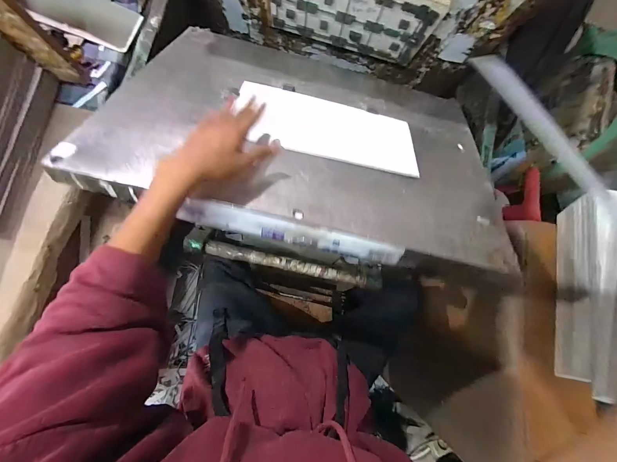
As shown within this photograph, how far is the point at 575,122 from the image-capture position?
3.096 feet

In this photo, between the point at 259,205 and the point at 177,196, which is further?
the point at 259,205

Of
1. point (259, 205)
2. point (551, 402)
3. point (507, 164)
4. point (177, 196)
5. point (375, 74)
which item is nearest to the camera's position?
point (177, 196)

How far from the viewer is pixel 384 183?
1.496ft

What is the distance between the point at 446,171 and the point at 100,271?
0.561m

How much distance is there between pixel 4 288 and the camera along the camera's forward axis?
0.530 meters

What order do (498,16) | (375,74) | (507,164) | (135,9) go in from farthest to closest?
(507,164)
(375,74)
(135,9)
(498,16)

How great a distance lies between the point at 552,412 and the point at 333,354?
43.5 cm

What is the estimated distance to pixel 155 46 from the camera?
0.575 metres

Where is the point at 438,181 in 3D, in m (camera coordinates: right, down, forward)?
(0.240, -0.092, 0.493)

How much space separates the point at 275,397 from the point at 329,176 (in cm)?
35.3

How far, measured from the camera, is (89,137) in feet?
1.299

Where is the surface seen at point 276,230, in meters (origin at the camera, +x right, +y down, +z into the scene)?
(-0.048, -0.001, 0.397)

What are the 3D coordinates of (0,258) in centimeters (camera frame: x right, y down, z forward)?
(-61.9, 5.5, 53.4)

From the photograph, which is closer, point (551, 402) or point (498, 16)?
point (551, 402)

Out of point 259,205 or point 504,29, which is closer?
point 259,205

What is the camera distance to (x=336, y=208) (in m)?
0.411

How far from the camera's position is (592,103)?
35.60 inches

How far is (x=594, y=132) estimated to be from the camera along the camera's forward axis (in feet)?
2.882

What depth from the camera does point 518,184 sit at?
3.371ft

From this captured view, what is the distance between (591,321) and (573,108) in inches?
34.73

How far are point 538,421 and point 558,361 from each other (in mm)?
130

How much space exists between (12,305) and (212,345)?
0.430 meters
